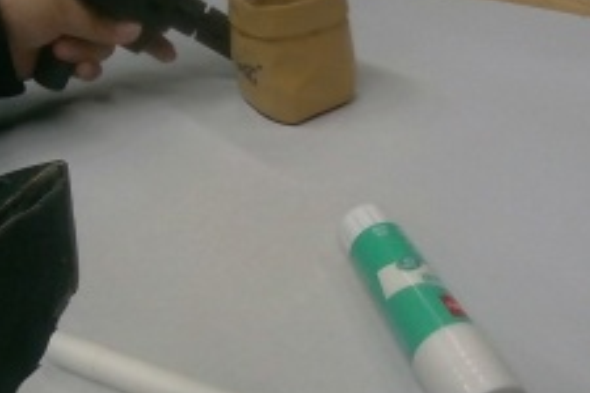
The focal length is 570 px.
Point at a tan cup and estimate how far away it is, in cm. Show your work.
Pixel: (287, 14)
Edges: (231, 52), (351, 37)
Size in the image = sqrt((351 - 231)^2 + (52 - 37)^2) = 121 px
Real size: about 7.5 cm
Distance = focal length * real size / size in the image = 570 * 7.5 / 121 = 35.3 cm
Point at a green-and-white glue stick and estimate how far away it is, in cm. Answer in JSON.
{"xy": [473, 389], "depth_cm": 16.5}
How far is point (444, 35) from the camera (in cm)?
43.7
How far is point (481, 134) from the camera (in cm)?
31.7
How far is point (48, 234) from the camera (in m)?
0.078
